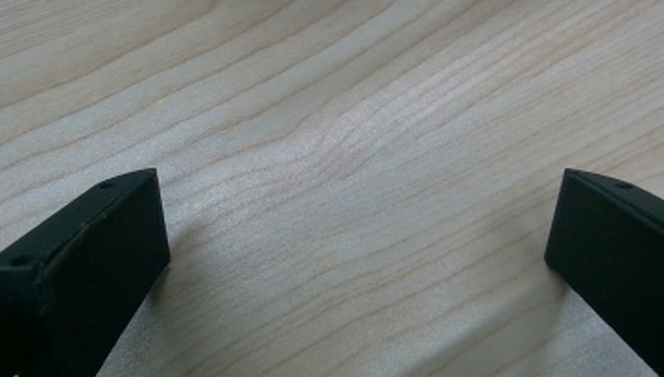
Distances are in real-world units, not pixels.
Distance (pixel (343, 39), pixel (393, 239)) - 4.5cm
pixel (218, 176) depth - 7.5cm
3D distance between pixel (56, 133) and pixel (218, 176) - 3.4cm
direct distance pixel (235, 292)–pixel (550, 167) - 6.4cm
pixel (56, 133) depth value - 7.7cm
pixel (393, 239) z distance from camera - 7.3cm
